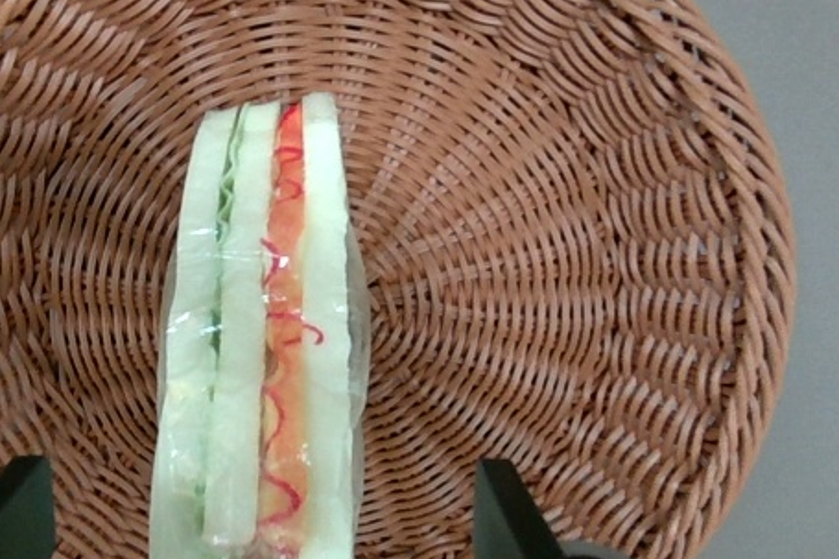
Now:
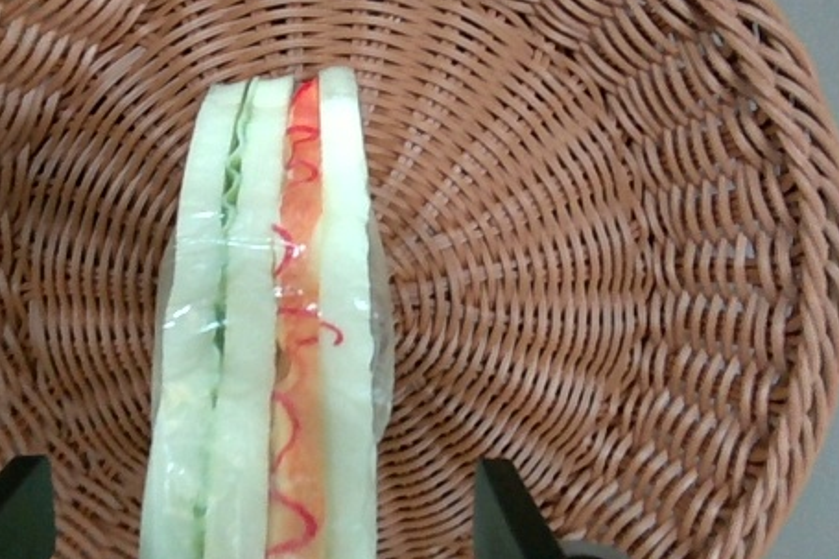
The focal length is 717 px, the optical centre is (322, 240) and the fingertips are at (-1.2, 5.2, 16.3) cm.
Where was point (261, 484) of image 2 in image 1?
[252, 466]
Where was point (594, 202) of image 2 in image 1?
[561, 205]
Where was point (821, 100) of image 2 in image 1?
[754, 112]
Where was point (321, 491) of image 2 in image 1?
[304, 471]
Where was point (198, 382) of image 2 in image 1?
[197, 379]
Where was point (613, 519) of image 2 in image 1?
[587, 496]
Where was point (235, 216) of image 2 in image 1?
[228, 232]
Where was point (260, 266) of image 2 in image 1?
[251, 276]
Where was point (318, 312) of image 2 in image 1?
[301, 316]
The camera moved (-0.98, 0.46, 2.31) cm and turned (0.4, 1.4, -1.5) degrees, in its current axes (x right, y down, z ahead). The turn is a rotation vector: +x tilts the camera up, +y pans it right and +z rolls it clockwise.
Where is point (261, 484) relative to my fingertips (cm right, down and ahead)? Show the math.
In image 1: (252, 466)
Lens distortion: small
Without the rotation = (252, 466) rotated by (-0.4, -1.4, 1.5) degrees = (228, 470)
Disparity in x = 228 - 261 = -33 px
Pixels from centre = 228 - 322 = -94 px
Depth = (focal length × move right - pixels from centre × move ahead) / disparity = (717 × (-0.98) - (-94) × 2.31) / (-33) = (-702.66 - (-217.14)) / (-33) = -485.52 / (-33) = 14.7 cm
Right of the camera = (x - centre x) × depth / focal length = (261 - 322) × 14.7 / 717 = -1.3 cm
Down from the camera = (y - centre y) × depth / focal length = (484 - 240) × 14.7 / 717 = 5.0 cm
From the fingertips = (right, down, depth) - fingertips = (-1.3, 5.0, 14.7) - (-1.2, 5.2, 16.3) = (-0.1, -0.2, -1.6) cm
Would the fingertips close on that exact spot? yes
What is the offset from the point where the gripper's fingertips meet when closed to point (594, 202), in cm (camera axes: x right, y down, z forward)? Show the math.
In image 1: (561, 205)
Lens distortion: small
Without the rotation = (561, 205) rotated by (-0.4, -1.4, 1.5) degrees = (542, 216)
Disparity in x = 542 - 594 = -52 px
Pixels from centre = 542 - 322 = 220 px
Depth = (focal length × move right - pixels from centre × move ahead) / disparity = (717 × (-0.98) - 220 × 2.31) / (-52) = (-702.66 - 508.2) / (-52) = -1210.86 / (-52) = 23.3 cm
Right of the camera = (x - centre x) × depth / focal length = (594 - 322) × 23.3 / 717 = 8.8 cm
Down from the camera = (y - centre y) × depth / focal length = (202 - 240) × 23.3 / 717 = -1.2 cm
From the fingertips = (right, down, depth) - fingertips = (8.8, -1.2, 23.3) - (-1.2, 5.2, 16.3) = (10.0, -6.4, 7.0) cm
Would the fingertips close on that exact spot? no
